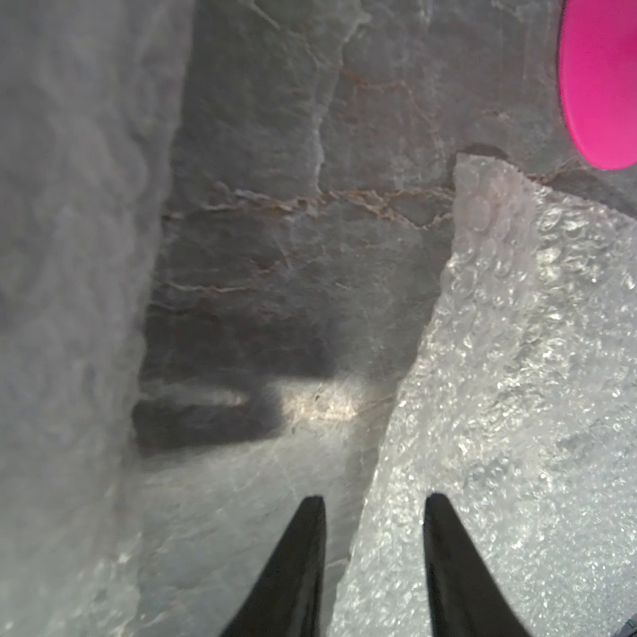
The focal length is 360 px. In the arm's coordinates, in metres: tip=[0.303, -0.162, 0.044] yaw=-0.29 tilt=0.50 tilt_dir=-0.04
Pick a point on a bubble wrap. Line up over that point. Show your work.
Bubble wrap: at (598, 368)
Going straight down, the gripper lands at: (327, 449)
Error right in the image ≈ 0.135 m
Error up in the image ≈ 0.000 m
Image right, in the arm's axes = (cos(yaw), sin(yaw)) = (cos(-0.29), sin(-0.29)) = (0.958, -0.286)
Image up, in the arm's axes = (-sin(yaw), cos(yaw)) = (0.286, 0.958)
Move = error right · image right + error up · image up = 0.135 · (0.958, -0.286) + 0.000 · (0.286, 0.958) = (0.129, -0.039) m
Goal = tip + move = (0.303, -0.162) + (0.129, -0.039) = (0.432, -0.201) m
Length of the move = √(0.129² + (-0.039)²) = 0.135 m
Lined up before the move (within 0.02 m)? 0.135 ≥ 0.02, so no
